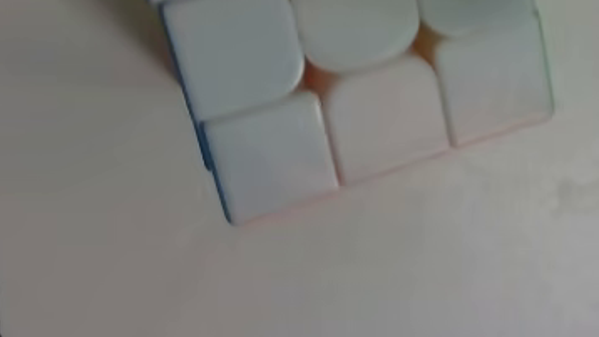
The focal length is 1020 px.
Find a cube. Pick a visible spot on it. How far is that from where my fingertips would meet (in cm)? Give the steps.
Where the fingertips would meet: at (414, 318), depth ≈ 12.0 cm
Cube: at (235, 44), depth ≈ 14.8 cm
Forward = object depth - fingertip depth = 14.8 - 12.0 = 2.8 cm
Right of the fingertips ≈ -2.5 cm
Down from the fingertips ≈ -3.3 cm
Total distance = √(forward² + right² + down²) = √(2.8² + (-2.5)² + (-3.3)²) = 5.0 cm
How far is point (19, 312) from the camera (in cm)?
21.2
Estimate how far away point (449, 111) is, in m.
0.161
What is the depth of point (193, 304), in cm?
22.3
